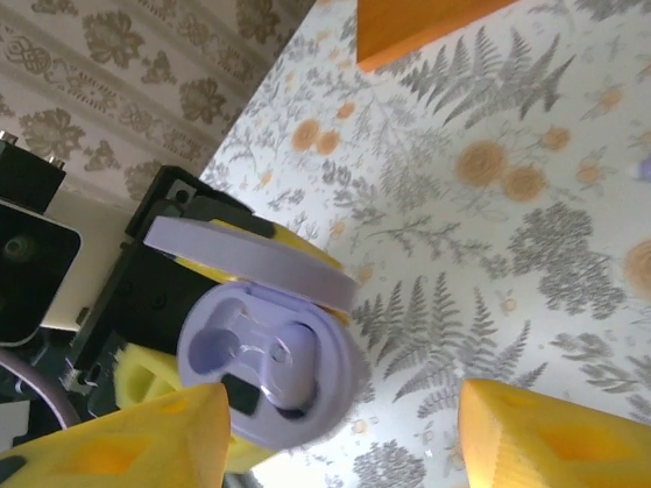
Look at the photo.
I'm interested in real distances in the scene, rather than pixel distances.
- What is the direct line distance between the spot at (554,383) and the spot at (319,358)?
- Estimated: 0.216 m.
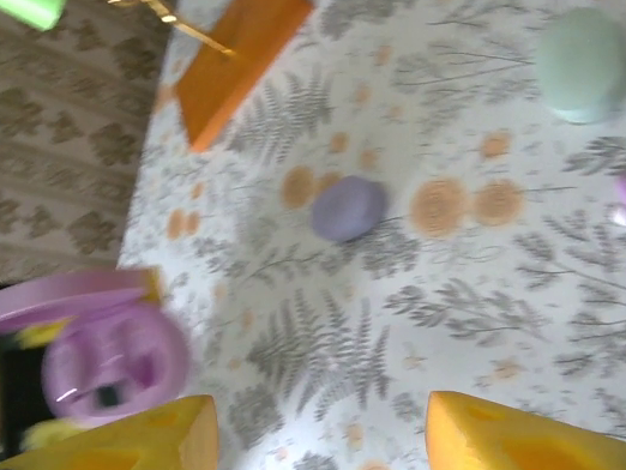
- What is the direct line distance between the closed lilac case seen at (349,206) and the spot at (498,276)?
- Estimated: 0.113 m.
